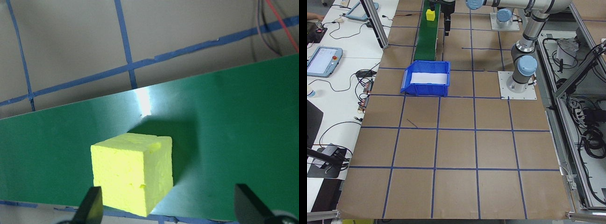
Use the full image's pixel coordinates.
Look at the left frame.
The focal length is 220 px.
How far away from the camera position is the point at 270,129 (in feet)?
0.625

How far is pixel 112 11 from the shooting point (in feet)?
1.069

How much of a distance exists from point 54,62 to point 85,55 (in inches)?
2.96

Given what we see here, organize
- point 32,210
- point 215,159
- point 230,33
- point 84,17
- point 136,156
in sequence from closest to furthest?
point 136,156
point 215,159
point 230,33
point 84,17
point 32,210

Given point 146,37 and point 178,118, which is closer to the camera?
point 178,118

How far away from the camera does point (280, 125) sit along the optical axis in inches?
7.35

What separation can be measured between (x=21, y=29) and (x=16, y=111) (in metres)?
0.171

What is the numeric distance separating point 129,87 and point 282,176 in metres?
0.225

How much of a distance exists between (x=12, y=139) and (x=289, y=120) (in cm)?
39.8

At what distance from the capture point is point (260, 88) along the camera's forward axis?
7.47 inches

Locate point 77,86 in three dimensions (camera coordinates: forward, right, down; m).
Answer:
(0.377, -0.128, -0.044)

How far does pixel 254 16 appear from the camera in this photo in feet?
0.801

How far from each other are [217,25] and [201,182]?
0.185 meters

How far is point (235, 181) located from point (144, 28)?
22.8 cm

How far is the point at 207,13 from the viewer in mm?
266

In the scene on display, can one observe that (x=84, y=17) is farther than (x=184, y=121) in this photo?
Yes

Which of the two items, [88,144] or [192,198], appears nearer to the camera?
[192,198]

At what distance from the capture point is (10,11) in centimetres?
43.0

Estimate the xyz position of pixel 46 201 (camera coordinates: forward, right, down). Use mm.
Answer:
(342, -167, 142)

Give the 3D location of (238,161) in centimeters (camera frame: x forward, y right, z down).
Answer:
(20.6, 8.2, 4.8)

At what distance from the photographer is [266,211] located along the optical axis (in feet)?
0.362

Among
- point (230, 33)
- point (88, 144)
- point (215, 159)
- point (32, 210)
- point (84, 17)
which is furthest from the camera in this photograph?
point (32, 210)

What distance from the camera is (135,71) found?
32.2cm
